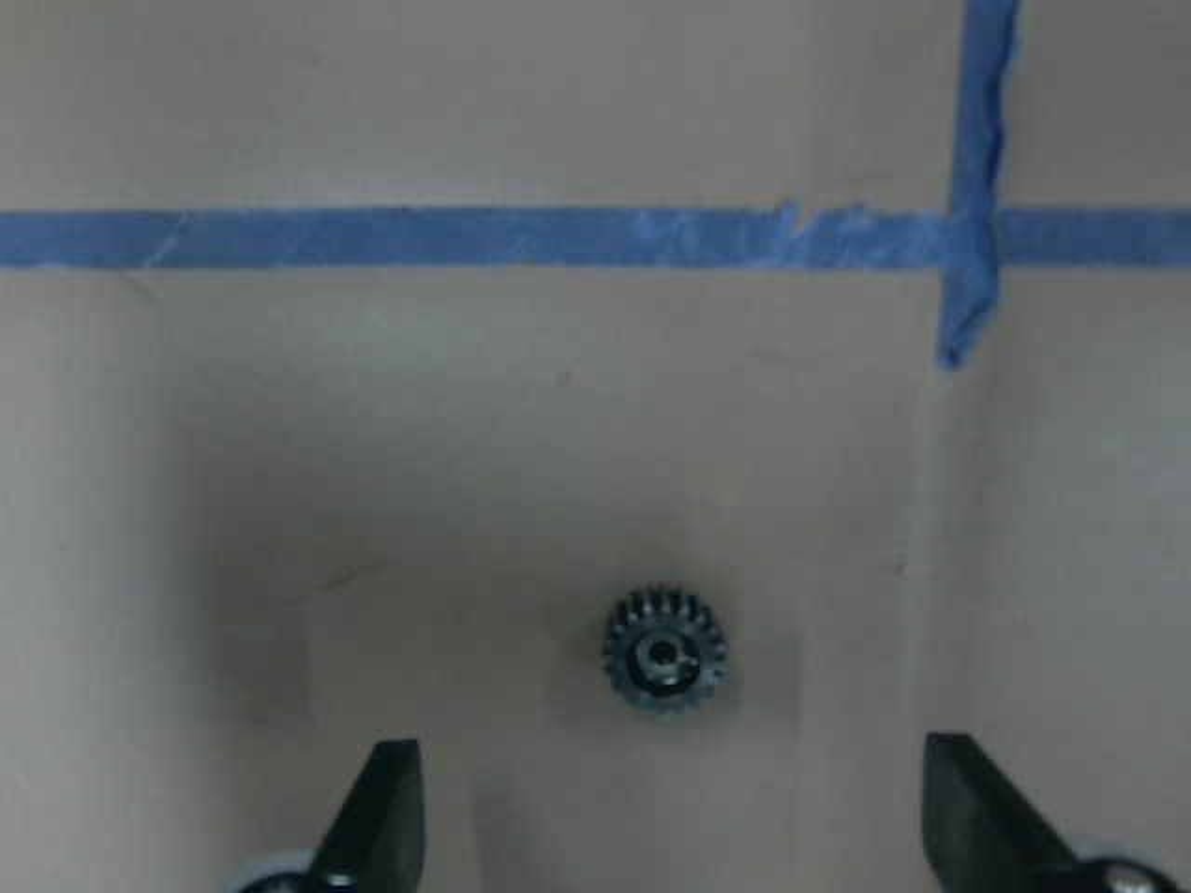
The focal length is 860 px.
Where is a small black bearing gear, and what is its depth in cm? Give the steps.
Location: (663, 642)
Opposite edges: (657, 711), (672, 589)
Size in pixels = √((672 - 657)² + (711 - 589)²) = 123 px
Actual size ≈ 2.3 cm
Depth = focal length × actual size / size in pixels = 860 × 2.3 / 123 = 16.1 cm
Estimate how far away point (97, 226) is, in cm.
14.6
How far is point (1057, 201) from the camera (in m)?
0.143
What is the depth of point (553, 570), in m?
0.156
